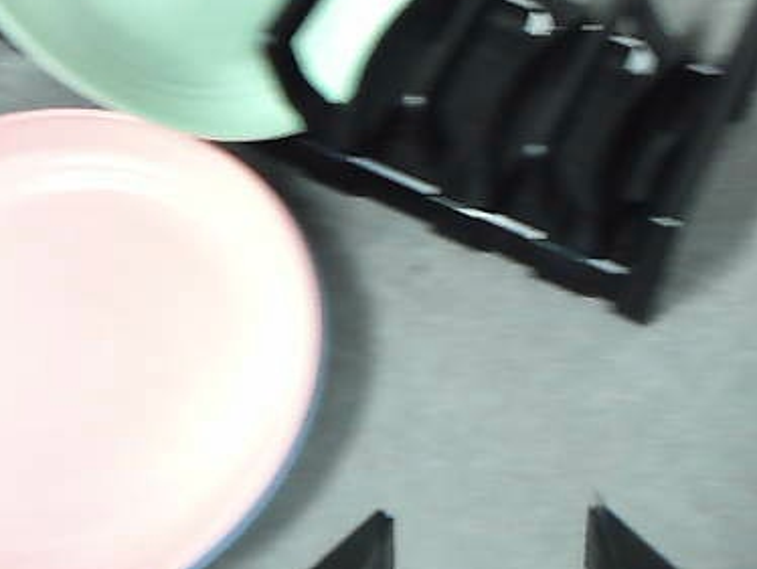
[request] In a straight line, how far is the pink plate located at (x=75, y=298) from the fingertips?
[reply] 29.4 cm
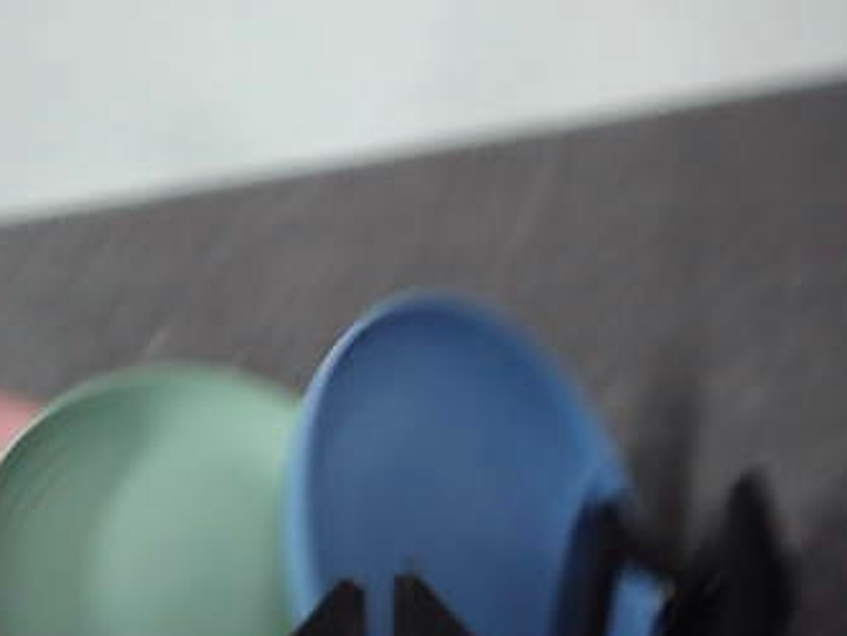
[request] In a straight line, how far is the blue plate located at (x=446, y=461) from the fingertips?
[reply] 31.1 cm
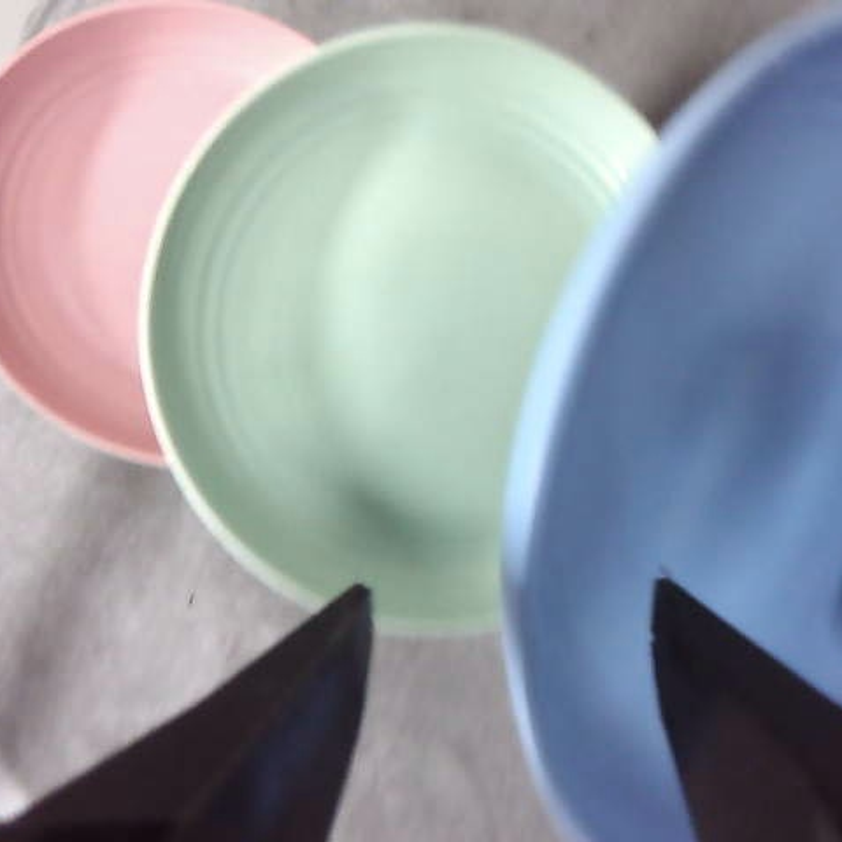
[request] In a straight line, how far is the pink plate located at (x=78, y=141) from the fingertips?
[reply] 34.4 cm
